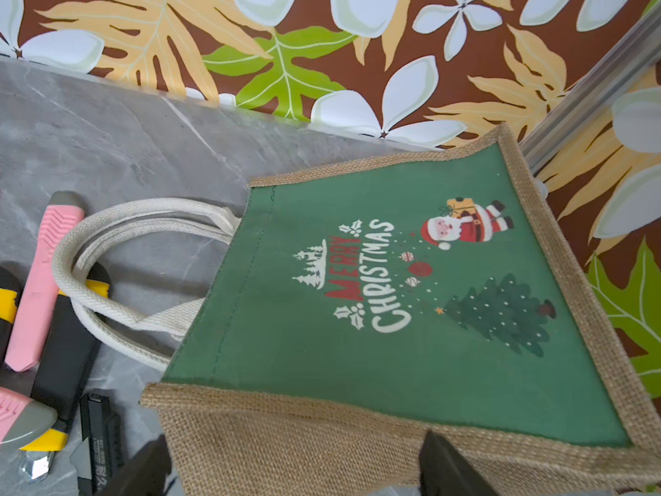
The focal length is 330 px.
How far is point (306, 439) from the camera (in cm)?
20.1
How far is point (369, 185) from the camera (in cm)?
31.1
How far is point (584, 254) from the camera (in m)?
0.42
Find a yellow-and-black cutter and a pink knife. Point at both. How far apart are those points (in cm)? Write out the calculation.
Yellow-and-black cutter: pixel (71, 348), depth ≈ 25.8 cm
Pink knife: pixel (64, 215), depth ≈ 30.7 cm
Gap in the image plane ≈ 11.3 cm
Depth gap = 30.7 - 25.8 = 4.9 cm
Total distance = √(gap in the image plane² + depth gap²) = √(11.3² + 4.9²) = 12.3 cm
